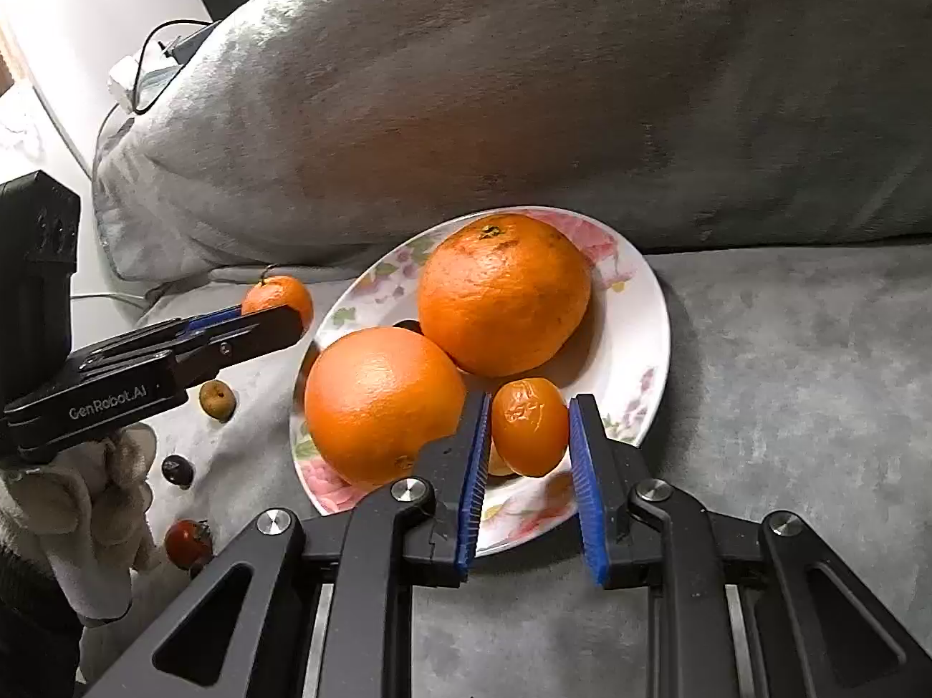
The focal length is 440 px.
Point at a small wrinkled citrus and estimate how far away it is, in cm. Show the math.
Location: (529, 427)
Edge pixels: (529, 378), (529, 477)
Apparent span = 477 - 378 = 99 px
Physical span ≈ 2.8 cm
Distance = focal length * physical span / apparent span = 440 * 2.8 / 99 = 12.4 cm
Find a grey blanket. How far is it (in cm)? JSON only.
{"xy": [843, 386], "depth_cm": 13.9}
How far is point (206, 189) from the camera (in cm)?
25.5
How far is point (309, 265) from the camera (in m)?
0.33
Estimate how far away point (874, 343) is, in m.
0.14
